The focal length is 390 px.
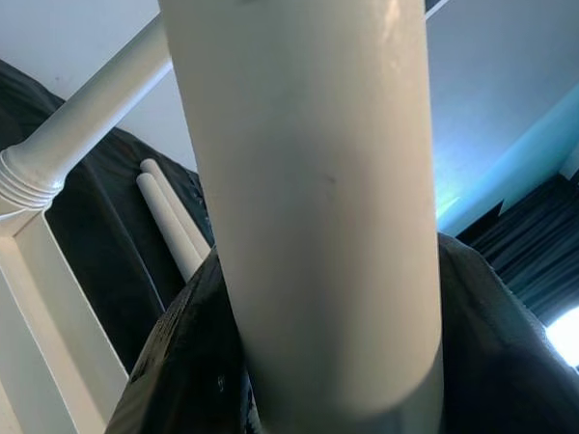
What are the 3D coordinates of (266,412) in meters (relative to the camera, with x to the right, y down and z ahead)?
(-0.004, 0.034, 0.069)

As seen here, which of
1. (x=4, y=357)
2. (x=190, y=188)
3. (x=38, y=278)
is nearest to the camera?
(x=4, y=357)

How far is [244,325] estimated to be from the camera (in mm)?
65

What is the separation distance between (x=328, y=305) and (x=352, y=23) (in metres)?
0.040

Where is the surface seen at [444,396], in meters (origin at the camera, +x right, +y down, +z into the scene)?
(0.026, 0.031, 0.066)

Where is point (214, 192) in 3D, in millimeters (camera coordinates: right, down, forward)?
(-11, -4, 61)

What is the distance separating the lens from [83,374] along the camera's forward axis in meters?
0.296

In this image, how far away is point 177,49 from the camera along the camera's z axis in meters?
0.060

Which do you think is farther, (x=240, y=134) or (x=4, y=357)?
(x=4, y=357)

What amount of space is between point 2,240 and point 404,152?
0.390 meters

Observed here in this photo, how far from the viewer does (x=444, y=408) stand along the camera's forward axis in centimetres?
6.6

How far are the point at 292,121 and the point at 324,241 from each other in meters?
0.018

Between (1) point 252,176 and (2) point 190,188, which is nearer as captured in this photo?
(1) point 252,176

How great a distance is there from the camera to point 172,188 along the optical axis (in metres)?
0.811

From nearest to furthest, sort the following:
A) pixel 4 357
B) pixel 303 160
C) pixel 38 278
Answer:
1. pixel 303 160
2. pixel 4 357
3. pixel 38 278

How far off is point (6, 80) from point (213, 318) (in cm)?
65.4

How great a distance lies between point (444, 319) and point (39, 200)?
1.306 feet

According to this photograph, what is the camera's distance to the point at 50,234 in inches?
13.48

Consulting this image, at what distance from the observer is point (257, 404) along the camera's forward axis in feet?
0.231

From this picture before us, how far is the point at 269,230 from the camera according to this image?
0.057m

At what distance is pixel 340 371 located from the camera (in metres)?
0.060

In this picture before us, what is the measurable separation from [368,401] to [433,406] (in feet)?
0.040

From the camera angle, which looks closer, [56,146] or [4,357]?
[4,357]
